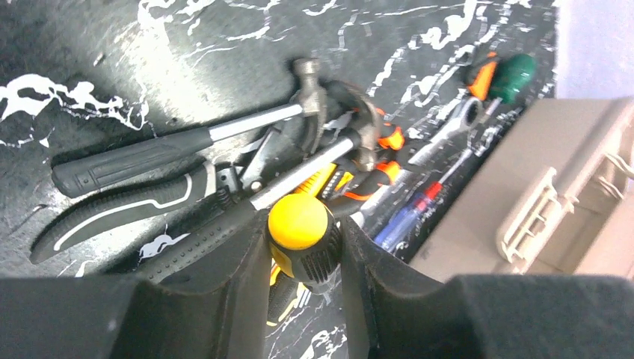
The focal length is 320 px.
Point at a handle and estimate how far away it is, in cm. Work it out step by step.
Location: (93, 172)
Opposite edges: (128, 146), (136, 175)
Apparent span = sqrt((136 - 128)**2 + (175 - 146)**2) = 30 px
Actual span ~ 1.6 cm
Distance from the camera = focal length * actual span / apparent span = 320 * 1.6 / 30 = 17.1 cm
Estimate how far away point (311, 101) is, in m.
0.222
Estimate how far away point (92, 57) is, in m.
0.158
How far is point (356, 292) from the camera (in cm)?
9.1
